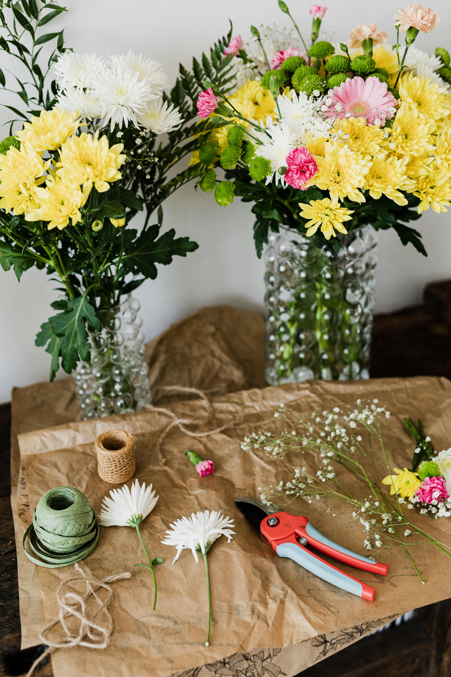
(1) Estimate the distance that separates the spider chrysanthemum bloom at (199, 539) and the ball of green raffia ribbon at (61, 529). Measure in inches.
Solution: That's roughly 5.7 inches.
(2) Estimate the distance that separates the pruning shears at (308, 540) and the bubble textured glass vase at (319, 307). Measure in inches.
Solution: That's roughly 13.8 inches.
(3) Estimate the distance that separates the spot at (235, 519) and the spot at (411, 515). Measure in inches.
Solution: That's roughly 8.0 inches.
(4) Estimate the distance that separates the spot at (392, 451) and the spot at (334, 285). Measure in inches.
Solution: That's roughly 9.5 inches.
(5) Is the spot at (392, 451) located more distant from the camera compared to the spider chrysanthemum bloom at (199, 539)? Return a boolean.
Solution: true
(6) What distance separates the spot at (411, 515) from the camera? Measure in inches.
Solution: About 30.9 inches from the camera.
